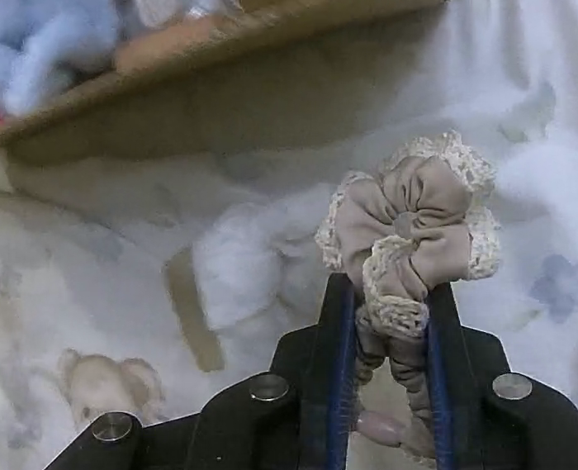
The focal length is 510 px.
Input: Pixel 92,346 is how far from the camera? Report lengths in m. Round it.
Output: 0.24 m
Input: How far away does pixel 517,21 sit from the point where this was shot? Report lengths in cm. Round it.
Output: 15 cm
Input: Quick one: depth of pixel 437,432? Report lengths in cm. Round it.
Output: 8 cm
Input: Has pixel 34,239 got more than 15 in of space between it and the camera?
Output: No
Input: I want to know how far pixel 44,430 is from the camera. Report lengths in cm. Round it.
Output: 25 cm
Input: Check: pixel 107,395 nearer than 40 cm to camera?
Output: Yes
